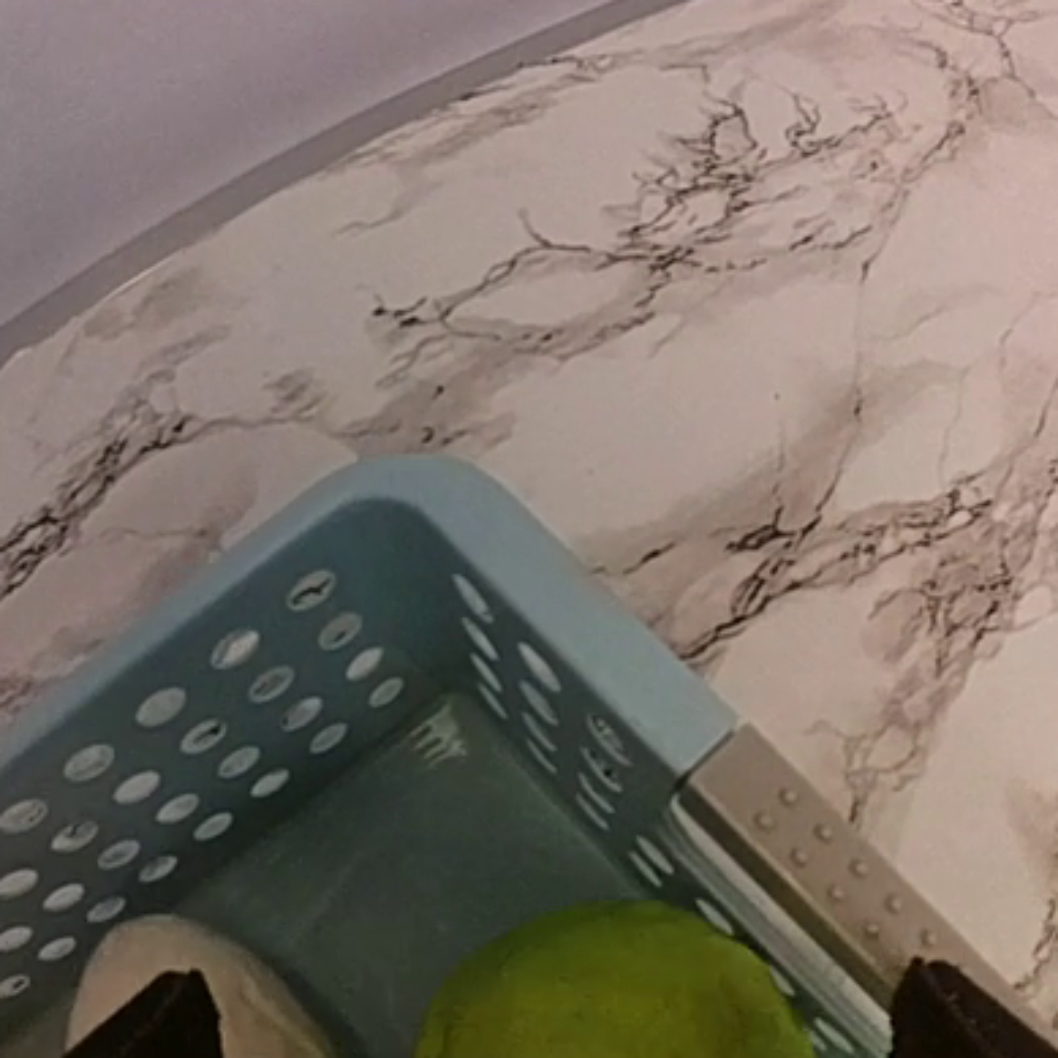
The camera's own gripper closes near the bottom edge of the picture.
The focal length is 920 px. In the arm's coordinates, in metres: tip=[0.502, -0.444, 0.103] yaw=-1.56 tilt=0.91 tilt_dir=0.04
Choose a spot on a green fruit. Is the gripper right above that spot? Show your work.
Green fruit: at (613, 1045)
Spot straight below the gripper: (564, 1022)
Gap right in the picture ≈ 0.006 m
Gap up in the picture ≈ -0.003 m
Picture right, in the arm's axes = (cos(yaw), sin(yaw)) = (cos(-1.56), sin(-1.56)) = (0.011, -1.000)
Picture up, in the arm's axes = (-sin(yaw), cos(yaw)) = (1.000, 0.011)
Move = gap right × picture right + gap up × picture up = 0.006 × (0.011, -1.000) + (-0.003) × (1.000, 0.011) = (-0.003, -0.006) m
Goal = tip + move = (0.502, -0.444) + (-0.003, -0.006) = (0.499, -0.450) m
Distance to move = √((-0.003)² + (-0.006)²) = 0.007 m
Lined up (within 0.02 m)? 0.007 < 0.02, so yes
